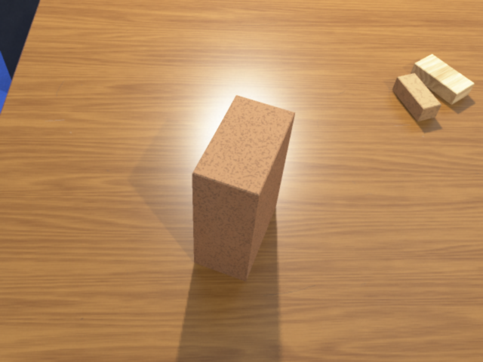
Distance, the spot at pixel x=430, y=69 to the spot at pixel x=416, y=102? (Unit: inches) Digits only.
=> 2.4
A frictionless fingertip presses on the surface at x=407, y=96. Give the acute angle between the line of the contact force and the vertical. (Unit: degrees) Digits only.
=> 89
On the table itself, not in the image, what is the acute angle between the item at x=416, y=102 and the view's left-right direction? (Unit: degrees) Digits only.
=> 69
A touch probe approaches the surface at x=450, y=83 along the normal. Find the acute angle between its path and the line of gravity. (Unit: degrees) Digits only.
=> 1
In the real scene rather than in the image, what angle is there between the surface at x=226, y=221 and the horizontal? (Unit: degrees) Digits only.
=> 90
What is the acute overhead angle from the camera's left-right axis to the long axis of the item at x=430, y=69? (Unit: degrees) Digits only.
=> 53
